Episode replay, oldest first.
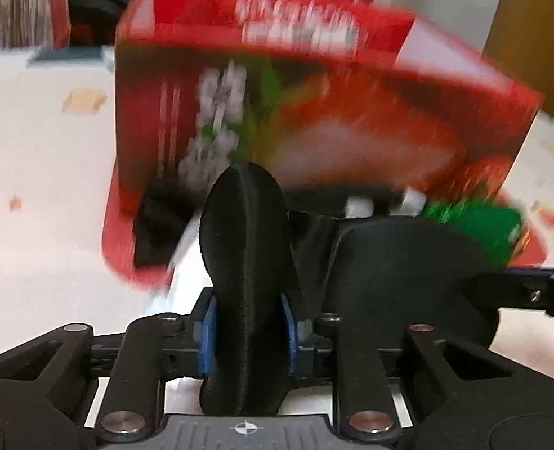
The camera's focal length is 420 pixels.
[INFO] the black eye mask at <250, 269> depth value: 12.5 centimetres
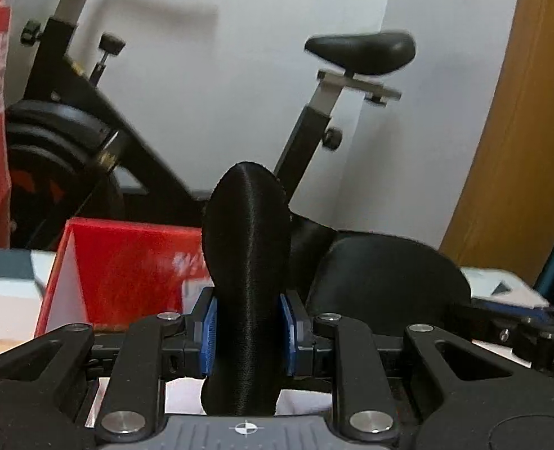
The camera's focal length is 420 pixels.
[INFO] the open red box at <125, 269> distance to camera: 34.4 centimetres
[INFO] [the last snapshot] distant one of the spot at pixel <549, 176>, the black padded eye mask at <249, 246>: the spot at pixel <549, 176>
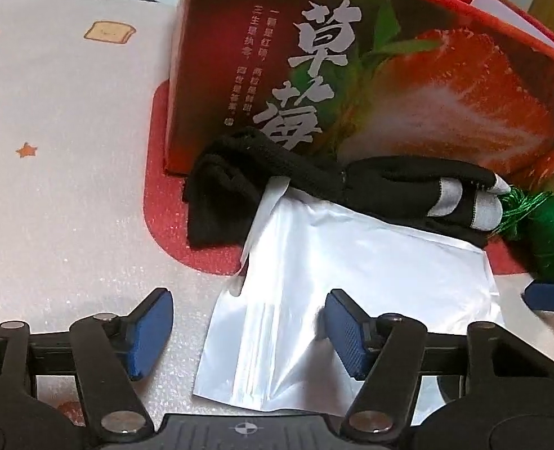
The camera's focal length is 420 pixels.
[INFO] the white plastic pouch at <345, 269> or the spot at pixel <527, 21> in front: the white plastic pouch at <345, 269>
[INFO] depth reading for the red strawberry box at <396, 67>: 18.5 centimetres
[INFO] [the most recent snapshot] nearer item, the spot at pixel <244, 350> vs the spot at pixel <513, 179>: the spot at pixel <244, 350>
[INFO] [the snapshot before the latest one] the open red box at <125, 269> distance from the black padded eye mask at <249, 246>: 25.0 centimetres
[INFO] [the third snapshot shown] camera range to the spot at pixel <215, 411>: 14.5 centimetres
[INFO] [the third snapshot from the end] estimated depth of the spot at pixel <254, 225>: 12.9 centimetres
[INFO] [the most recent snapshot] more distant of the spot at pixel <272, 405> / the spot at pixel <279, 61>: the spot at pixel <279, 61>
